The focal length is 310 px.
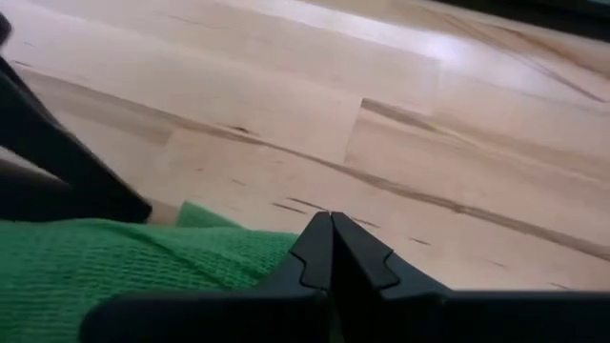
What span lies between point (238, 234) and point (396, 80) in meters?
0.122

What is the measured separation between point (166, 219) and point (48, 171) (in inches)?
1.97

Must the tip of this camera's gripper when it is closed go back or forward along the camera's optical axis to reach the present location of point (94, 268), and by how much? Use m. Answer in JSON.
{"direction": "back", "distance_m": 0.023}

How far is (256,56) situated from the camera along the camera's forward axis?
0.566ft

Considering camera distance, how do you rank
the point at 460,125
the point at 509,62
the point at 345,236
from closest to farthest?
1. the point at 345,236
2. the point at 460,125
3. the point at 509,62

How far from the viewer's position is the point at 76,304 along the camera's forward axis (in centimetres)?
8.2

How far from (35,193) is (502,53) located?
0.233 m

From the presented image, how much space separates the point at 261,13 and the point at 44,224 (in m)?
0.155

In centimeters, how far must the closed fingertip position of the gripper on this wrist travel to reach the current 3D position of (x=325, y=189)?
3.5

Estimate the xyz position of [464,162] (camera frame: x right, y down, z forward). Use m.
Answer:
(0.080, -0.004, 0.153)

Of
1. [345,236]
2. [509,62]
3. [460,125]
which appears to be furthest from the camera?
[509,62]

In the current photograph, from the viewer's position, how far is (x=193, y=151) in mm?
147

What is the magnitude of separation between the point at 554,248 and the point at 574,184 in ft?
0.125

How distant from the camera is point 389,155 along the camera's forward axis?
0.152 meters

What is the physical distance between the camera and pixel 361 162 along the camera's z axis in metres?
0.150

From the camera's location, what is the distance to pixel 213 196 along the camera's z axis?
13.8cm

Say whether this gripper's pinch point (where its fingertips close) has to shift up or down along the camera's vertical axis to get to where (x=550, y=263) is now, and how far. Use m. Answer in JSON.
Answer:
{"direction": "down", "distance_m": 0.023}

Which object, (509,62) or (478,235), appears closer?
(478,235)

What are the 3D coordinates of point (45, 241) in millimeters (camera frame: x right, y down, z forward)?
(-75, 21, 89)

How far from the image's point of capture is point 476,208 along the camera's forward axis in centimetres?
14.4

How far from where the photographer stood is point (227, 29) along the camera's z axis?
7.09 inches

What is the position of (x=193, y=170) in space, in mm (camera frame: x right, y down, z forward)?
(-51, 0, 143)

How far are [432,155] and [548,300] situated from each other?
126 mm

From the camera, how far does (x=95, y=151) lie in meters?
0.144

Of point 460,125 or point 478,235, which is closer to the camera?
point 478,235

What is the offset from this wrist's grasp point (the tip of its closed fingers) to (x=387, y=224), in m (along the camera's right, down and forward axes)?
(0.027, 0.006, 0.029)

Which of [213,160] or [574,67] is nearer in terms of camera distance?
[213,160]
